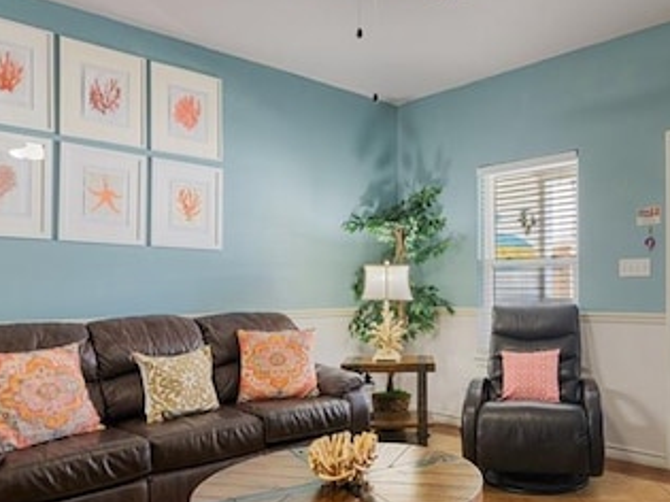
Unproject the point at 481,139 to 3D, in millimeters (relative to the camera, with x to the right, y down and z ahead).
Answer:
(1154, -858, 4299)

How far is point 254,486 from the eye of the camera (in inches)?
72.2

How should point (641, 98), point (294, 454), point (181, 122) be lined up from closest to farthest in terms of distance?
point (294, 454) → point (641, 98) → point (181, 122)

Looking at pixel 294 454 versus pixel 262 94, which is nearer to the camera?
pixel 294 454

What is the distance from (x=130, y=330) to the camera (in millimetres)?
3414

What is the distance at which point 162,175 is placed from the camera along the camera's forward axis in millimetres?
3895

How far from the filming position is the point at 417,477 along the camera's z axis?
1810 mm

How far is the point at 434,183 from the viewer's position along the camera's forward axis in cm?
465

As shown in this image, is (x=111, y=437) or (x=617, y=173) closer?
(x=111, y=437)

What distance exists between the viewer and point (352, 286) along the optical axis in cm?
470

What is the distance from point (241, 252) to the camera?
4196mm

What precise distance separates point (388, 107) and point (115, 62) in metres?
2.13

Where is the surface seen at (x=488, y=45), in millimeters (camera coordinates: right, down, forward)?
(1028, -1343, 3693)

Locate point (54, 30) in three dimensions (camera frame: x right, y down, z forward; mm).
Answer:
(-1449, -1173, 3579)

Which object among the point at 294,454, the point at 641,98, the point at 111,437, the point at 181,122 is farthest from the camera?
the point at 181,122

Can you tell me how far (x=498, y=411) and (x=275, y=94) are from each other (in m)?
2.80

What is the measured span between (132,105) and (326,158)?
140 centimetres

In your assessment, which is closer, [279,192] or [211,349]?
[211,349]

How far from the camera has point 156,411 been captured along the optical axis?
3.12 meters

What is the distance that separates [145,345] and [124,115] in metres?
1.38

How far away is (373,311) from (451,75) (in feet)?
6.33

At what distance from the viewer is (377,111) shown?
16.2ft

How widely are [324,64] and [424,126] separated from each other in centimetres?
101
